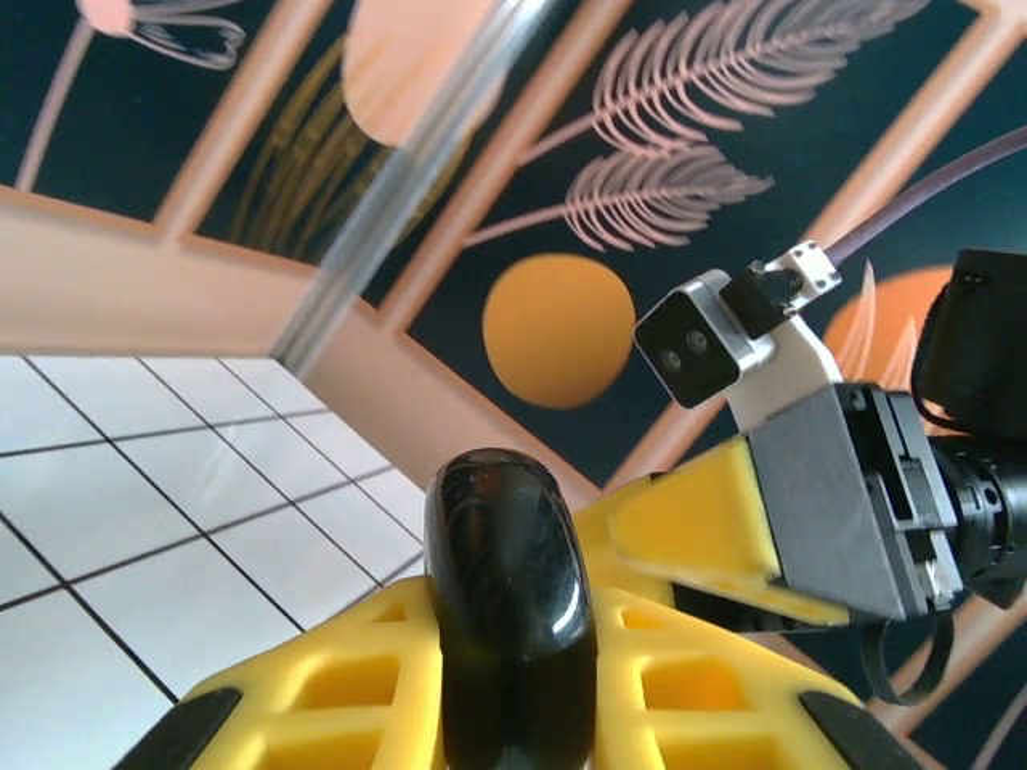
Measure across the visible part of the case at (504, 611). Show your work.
Real size ≈ 1.8 cm
Endpoints: (437, 619), (590, 602)
Apparent size = √((590 − 437)² + (619 − 602)²) = 154 px
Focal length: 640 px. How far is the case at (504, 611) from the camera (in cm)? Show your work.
Distance = focal length × real size / apparent size = 640 × 1.8 / 154 = 7.5 cm
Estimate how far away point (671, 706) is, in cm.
7.1
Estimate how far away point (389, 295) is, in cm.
78.9
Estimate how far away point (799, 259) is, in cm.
22.8
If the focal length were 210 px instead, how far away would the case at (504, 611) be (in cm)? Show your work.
Distance = focal length × real size / apparent size = 210 × 1.8 / 154 = 2.5 cm
